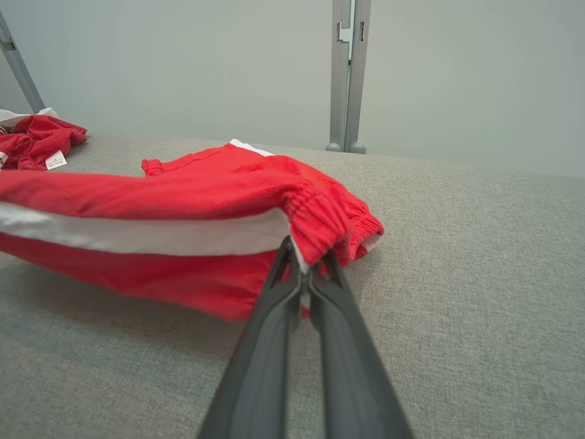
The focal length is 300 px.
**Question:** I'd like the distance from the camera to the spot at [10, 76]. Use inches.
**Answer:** Close to 31.1 in.

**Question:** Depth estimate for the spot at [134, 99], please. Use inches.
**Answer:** The depth is 30.7 in.

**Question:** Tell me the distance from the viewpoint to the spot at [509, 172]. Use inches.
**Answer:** 14.5 in from the camera.

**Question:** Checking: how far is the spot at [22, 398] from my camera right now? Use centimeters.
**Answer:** 17.8 cm.

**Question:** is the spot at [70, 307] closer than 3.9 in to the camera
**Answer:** No

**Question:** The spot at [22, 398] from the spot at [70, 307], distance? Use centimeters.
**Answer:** About 6.2 cm, straight-line.

